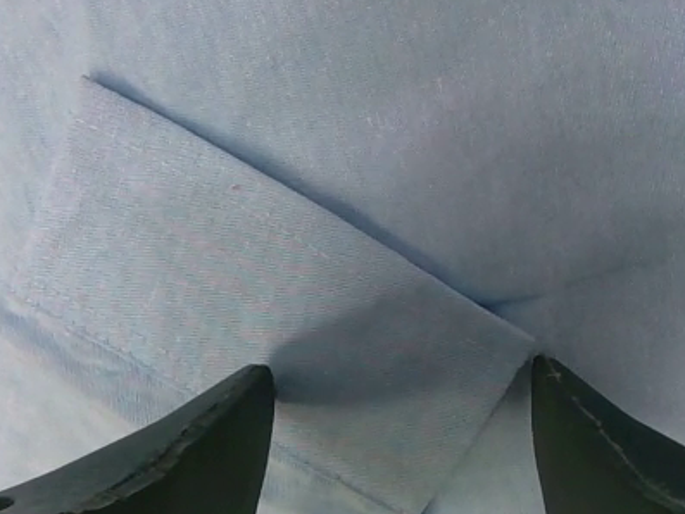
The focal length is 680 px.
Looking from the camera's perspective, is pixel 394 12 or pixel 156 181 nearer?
pixel 394 12

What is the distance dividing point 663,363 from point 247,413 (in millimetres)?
83

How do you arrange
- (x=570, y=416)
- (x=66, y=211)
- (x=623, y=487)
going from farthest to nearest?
(x=66, y=211), (x=570, y=416), (x=623, y=487)

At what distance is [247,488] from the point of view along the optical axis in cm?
12.7

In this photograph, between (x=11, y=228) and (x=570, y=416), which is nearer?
(x=570, y=416)

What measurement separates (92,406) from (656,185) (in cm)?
14.3

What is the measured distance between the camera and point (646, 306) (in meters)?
0.129

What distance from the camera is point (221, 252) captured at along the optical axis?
15.3 centimetres

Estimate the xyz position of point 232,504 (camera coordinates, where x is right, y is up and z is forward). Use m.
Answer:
(-0.019, -0.042, 0.116)

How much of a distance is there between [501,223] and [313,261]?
41 millimetres

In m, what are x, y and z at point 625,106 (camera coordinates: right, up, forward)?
(0.050, 0.027, 0.116)

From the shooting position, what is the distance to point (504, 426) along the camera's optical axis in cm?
15.0

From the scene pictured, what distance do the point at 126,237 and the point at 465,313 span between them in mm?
77

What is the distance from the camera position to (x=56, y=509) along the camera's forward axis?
76 millimetres

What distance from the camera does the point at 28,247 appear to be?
0.543 ft

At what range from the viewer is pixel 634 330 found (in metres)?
0.132

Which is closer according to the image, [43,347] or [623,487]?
[623,487]

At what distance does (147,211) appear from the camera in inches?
6.08

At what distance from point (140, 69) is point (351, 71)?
0.145 feet

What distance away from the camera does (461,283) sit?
5.52 inches

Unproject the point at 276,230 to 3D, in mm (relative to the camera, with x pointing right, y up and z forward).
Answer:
(-13, 5, 147)

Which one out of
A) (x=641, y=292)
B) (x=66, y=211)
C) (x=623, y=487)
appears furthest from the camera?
(x=66, y=211)

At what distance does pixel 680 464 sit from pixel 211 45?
0.110 meters
